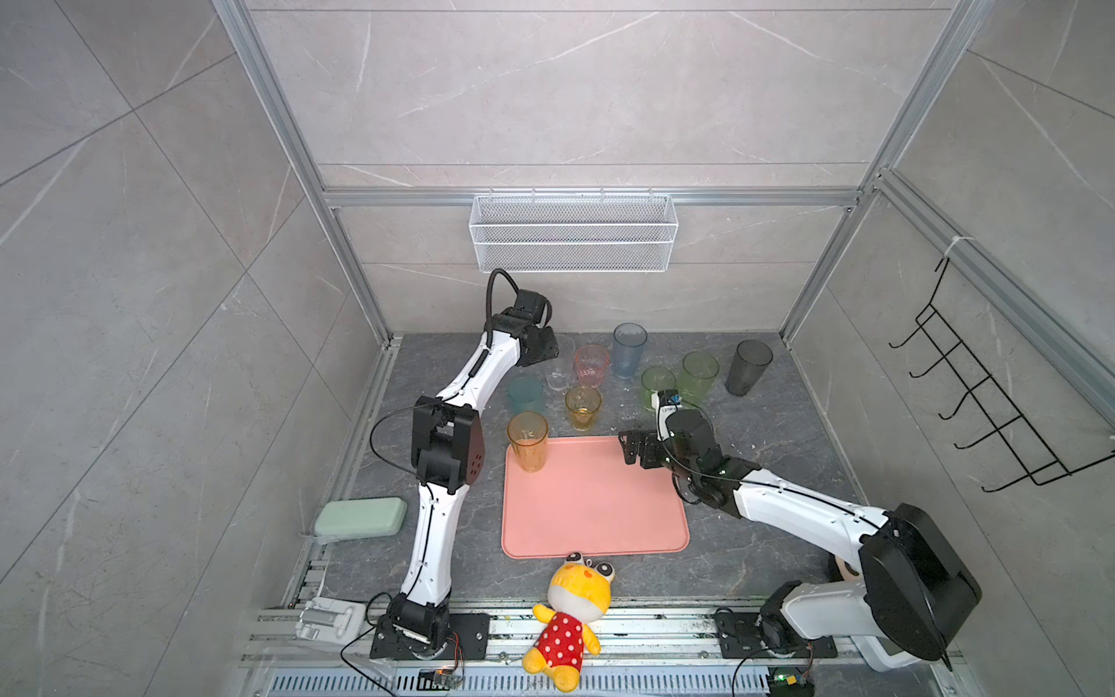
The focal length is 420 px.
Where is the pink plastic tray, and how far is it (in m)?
(585, 491), 0.927 m
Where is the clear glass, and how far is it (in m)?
(557, 381), 1.094 m
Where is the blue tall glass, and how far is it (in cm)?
(629, 342), 103.4 cm
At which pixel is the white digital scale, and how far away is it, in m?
(873, 650), 0.701 m
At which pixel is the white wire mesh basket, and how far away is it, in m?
(504, 242), 0.958 m
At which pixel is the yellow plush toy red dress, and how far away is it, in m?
(579, 591), 0.730 m
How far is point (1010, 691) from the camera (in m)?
0.69
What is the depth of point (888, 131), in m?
0.85
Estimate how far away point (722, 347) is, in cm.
121.5
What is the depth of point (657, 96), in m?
0.79
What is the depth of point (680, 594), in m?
0.80
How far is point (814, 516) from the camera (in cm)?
50.8
